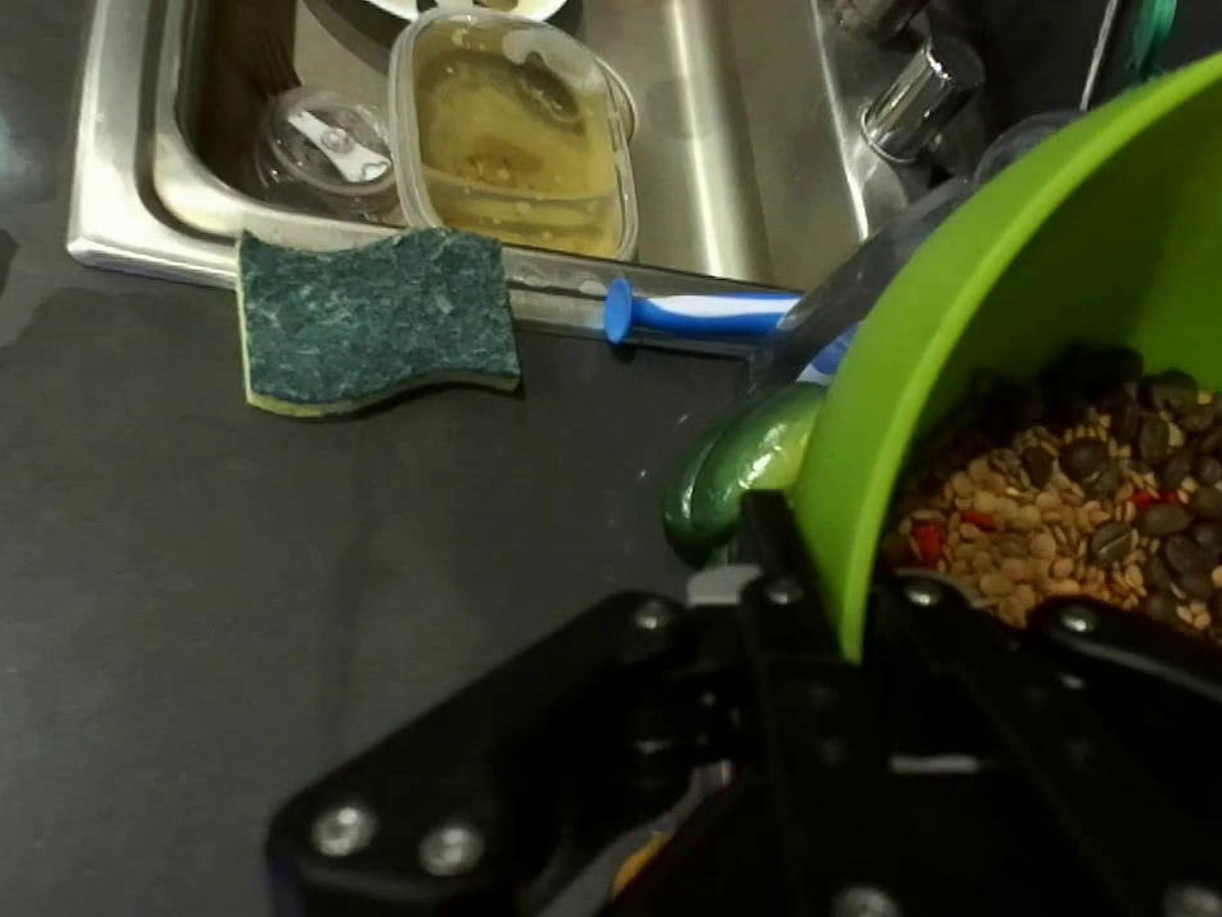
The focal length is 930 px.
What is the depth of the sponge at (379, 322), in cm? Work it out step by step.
True size ≈ 10.6 cm
Edge pixels: (241, 326), (511, 320)
Size in pixels = √((511 − 241)² + (326 − 320)²) = 270 px
Distance from the camera = focal length × true size / size in pixels = 930 × 10.6 / 270 = 36.5 cm
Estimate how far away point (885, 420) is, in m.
0.135
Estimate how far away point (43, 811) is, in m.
0.289
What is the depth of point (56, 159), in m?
0.368
